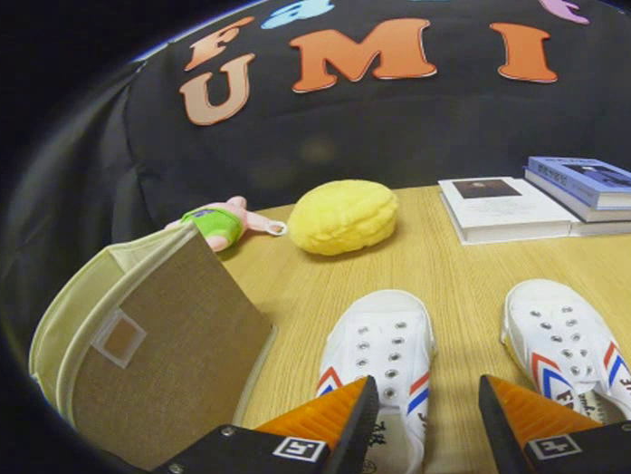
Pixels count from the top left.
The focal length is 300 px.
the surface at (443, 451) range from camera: 5.2 in
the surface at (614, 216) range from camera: 10.3 in
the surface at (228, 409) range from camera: 8.1 in
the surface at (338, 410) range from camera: 4.1 in
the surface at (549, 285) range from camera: 7.4 in
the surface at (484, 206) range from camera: 16.0 in
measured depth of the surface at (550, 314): 6.4 in
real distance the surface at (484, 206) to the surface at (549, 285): 9.8 in
